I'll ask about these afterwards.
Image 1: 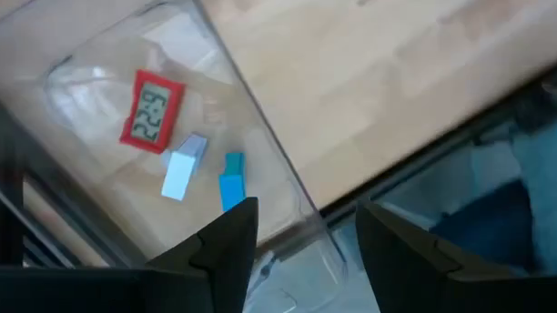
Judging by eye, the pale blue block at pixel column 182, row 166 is 20.7 cm from the camera.
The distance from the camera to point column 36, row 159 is 24.9 cm.
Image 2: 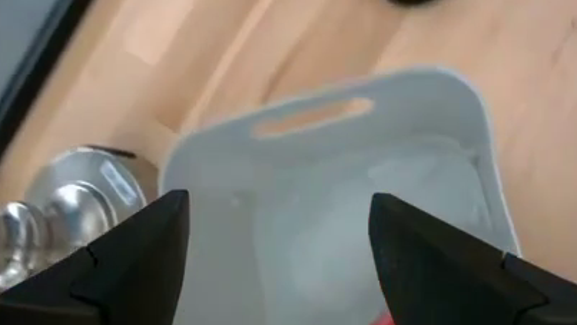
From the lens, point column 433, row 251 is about 8.2 cm away.
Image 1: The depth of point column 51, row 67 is 23.9 cm.
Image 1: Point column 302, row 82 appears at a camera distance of 26.1 cm.
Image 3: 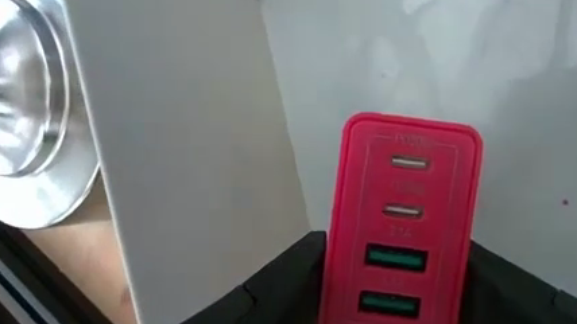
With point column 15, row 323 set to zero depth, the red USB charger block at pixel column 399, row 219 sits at -18.4 cm.
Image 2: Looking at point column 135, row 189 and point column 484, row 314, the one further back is point column 135, row 189.
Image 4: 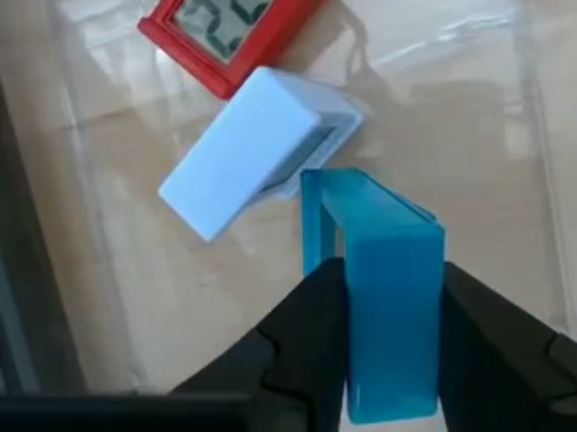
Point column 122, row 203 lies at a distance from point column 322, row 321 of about 13.5 cm.
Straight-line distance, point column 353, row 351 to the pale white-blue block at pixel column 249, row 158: 4.4 cm.
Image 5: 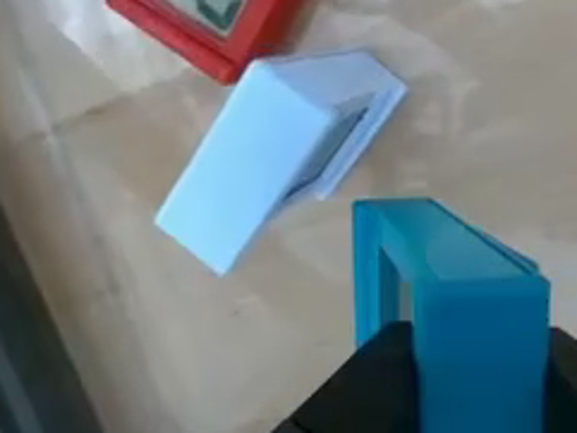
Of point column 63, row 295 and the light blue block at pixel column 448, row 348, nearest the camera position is the light blue block at pixel column 448, row 348.
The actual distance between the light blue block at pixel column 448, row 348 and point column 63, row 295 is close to 16.3 cm.
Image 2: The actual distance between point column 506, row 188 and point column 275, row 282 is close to 12.7 cm.
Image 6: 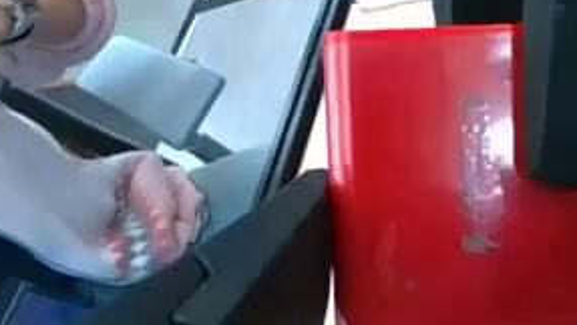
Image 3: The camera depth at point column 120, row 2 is 12.0 cm.
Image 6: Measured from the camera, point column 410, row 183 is 9.8 cm away.
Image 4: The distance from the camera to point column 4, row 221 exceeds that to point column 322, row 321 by 11.8 cm.
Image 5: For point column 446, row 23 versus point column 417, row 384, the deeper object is point column 446, row 23.
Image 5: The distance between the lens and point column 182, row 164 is 20.7 cm.
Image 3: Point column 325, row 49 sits 16.3 cm from the camera.
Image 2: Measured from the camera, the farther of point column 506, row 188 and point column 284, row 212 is point column 284, row 212.
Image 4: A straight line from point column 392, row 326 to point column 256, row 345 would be 2.8 cm long.
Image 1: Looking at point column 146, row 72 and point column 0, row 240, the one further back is point column 146, row 72.
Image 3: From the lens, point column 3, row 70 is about 18.3 cm away.
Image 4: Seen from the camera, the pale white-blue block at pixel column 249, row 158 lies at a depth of 11.4 cm.
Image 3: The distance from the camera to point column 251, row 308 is 6.7 cm.
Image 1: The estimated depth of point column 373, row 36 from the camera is 25.7 cm.
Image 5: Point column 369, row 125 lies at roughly 17.2 cm from the camera.
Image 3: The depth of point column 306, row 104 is 16.9 cm.
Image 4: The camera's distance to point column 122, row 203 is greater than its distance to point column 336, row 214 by 9.3 cm.
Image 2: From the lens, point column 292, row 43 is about 28.9 cm away.
